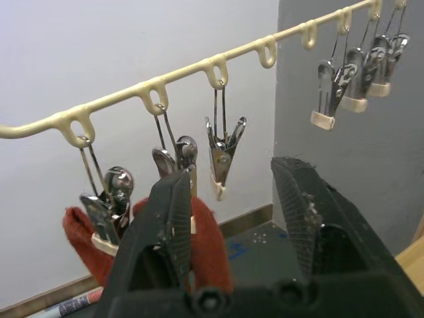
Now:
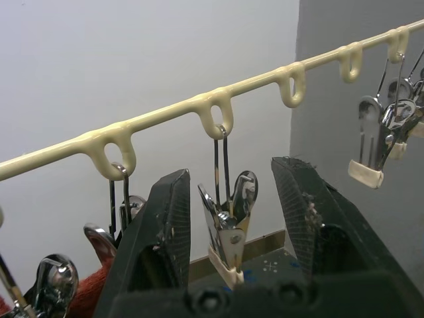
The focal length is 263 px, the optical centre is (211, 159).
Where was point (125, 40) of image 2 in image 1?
[111, 19]
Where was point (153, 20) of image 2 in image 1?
out of view
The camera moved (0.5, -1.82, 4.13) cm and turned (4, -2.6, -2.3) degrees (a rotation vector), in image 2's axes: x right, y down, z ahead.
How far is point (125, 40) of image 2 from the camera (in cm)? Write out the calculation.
In image 1: (111, 19)
Lens distortion: small
With the camera's turn undone = (111, 19) rotated by (-4, 2.6, 2.3) degrees = (133, 40)
Shift in x = 133 - 125 = 8 px, too small to triangulate
Depth by eye: about 63.6 cm
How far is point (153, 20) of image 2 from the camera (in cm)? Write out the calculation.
In image 1: out of view, so can't triangulate
Depth by eye: about 63.2 cm
